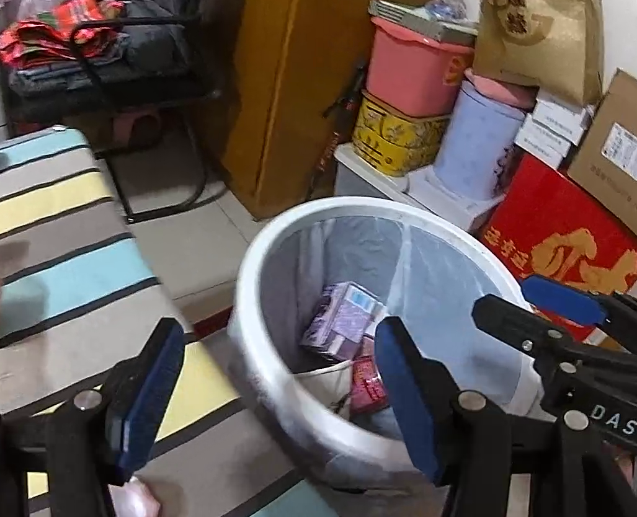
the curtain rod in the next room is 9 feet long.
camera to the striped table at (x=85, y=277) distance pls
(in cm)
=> 22
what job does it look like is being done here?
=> putting rubbish in a bin
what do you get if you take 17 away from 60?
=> 60 minus 17 is 43.
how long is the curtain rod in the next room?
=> the curtain rod is 9 feet long.
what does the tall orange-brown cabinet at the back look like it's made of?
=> it looks like it's made of wood.
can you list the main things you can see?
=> bin, striped surface, stacked boxes, tins, paper bag, chair, black and blue grippers
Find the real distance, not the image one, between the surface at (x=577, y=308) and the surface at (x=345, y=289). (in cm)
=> 21
